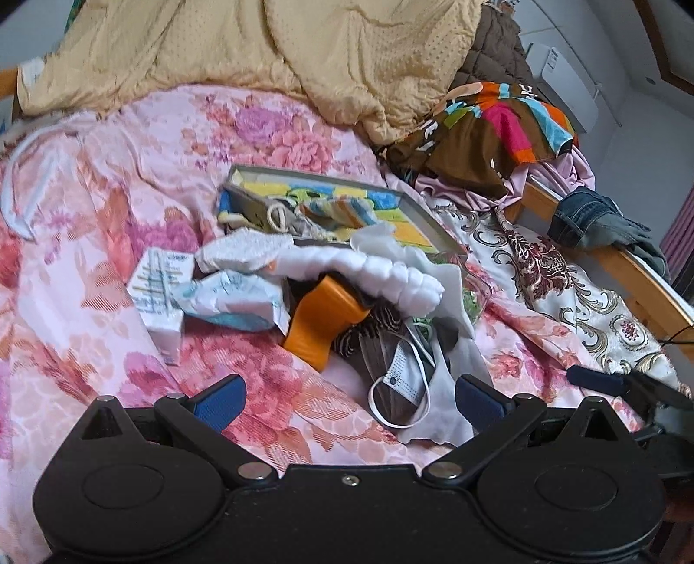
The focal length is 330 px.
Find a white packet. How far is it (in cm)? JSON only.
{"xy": [247, 302], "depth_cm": 22.5}
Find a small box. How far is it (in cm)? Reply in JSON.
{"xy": [160, 269], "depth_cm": 24.3}
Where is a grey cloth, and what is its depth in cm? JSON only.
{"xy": [586, 220], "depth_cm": 50.1}
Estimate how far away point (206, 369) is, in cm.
22.2
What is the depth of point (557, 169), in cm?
67.1
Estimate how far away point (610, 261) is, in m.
0.49
